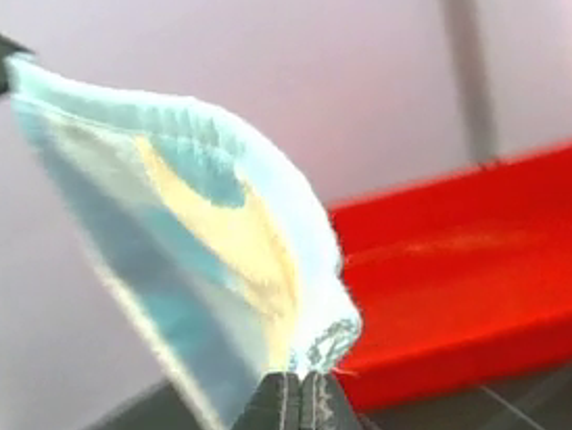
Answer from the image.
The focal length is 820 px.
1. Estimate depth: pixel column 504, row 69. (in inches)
Maybe 41.5 inches.
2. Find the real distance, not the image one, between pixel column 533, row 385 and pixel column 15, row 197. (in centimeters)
It's about 55.4 centimeters.
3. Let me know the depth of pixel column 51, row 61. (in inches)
Approximately 32.5 inches.
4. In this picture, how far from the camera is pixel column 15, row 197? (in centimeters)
85.3 centimeters or so.
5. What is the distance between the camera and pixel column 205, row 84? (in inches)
Roughly 36.1 inches from the viewpoint.
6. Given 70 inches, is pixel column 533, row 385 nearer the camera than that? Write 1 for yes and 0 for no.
1
